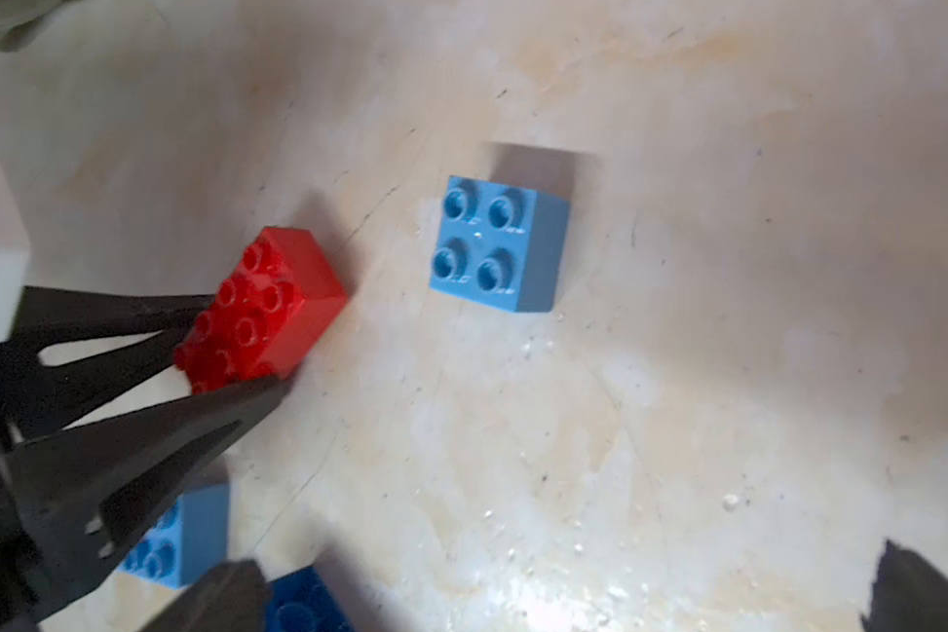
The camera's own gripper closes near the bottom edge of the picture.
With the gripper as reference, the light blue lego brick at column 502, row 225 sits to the left.
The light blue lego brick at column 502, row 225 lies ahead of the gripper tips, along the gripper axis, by 10.3 cm.
